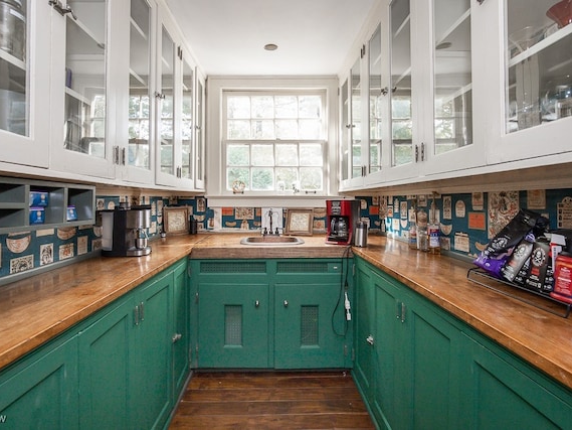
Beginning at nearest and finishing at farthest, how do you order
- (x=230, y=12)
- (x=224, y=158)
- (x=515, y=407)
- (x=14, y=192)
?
(x=515, y=407), (x=14, y=192), (x=230, y=12), (x=224, y=158)

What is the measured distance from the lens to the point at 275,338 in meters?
2.32

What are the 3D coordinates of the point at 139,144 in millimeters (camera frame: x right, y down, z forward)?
(-799, -383, 1690)

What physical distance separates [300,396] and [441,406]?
1.21m

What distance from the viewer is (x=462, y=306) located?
99 cm

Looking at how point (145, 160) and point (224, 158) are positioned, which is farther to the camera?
point (224, 158)

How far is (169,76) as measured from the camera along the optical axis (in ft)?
6.86

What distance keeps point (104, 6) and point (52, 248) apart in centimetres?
112

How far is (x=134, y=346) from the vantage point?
52.2 inches

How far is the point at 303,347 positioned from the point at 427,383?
122 cm

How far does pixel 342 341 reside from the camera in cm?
234

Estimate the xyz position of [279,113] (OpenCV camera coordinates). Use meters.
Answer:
(-0.07, -1.03, 3.21)

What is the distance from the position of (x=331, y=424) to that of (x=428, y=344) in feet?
3.23

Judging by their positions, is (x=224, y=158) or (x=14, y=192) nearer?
(x=14, y=192)

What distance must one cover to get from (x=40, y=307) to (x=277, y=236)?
2.10 metres

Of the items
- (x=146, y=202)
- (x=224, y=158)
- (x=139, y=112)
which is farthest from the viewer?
(x=224, y=158)

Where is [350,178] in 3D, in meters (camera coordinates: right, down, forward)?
(0.53, -0.30, 2.68)

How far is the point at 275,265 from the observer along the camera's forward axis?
2304 mm

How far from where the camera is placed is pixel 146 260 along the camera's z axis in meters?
1.73

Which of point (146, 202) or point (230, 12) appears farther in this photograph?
point (146, 202)

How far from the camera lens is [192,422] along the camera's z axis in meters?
1.83

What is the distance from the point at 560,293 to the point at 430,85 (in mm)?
936

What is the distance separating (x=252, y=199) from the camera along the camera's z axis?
10.2ft
